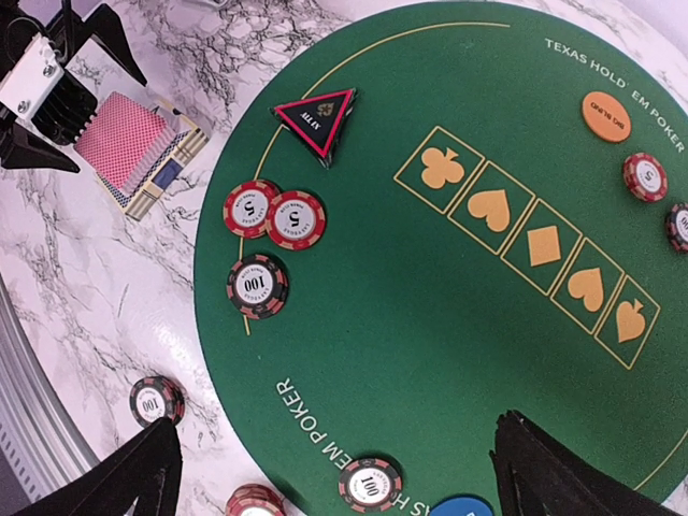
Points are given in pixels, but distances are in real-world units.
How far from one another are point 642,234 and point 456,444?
20.9cm

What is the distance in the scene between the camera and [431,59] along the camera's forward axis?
10.62 inches

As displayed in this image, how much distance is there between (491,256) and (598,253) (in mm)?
86

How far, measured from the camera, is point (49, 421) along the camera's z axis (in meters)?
0.25

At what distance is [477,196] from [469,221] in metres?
0.02

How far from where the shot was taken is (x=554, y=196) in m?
0.23

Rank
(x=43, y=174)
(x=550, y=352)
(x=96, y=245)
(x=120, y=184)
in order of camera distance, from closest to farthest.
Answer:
(x=550, y=352) < (x=120, y=184) < (x=96, y=245) < (x=43, y=174)

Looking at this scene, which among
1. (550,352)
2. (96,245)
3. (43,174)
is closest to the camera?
(550,352)

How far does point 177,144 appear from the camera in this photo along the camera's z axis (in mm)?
261

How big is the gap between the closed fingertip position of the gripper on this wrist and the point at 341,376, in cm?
13.6

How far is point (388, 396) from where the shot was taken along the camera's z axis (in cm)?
22.1

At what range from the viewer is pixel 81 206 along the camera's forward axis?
0.29 metres

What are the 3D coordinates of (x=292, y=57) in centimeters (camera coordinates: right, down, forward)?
(-3.7, -17.2, 29.0)

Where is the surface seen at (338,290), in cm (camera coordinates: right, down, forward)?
(0.2, 2.3, 23.9)

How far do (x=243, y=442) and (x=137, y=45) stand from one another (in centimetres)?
40.8

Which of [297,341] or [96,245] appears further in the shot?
[96,245]

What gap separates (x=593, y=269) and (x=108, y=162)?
1.223ft

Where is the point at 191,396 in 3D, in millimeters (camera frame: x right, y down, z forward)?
(-102, 100, 238)

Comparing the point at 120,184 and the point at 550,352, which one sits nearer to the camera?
the point at 550,352

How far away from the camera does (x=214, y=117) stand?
0.936ft

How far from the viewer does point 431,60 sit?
27.0cm

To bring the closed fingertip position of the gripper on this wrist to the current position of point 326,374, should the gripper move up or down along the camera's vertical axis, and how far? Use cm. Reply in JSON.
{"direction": "down", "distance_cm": 2.4}

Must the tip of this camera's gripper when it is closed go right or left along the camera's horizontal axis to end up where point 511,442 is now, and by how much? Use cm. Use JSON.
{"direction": "right", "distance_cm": 4.6}

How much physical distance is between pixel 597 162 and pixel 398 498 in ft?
0.93

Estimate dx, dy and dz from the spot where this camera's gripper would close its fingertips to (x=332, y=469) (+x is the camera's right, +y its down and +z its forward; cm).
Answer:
(-0.3, 8.7, 12.0)

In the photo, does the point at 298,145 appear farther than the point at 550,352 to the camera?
Yes

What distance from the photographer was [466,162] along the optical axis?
247mm
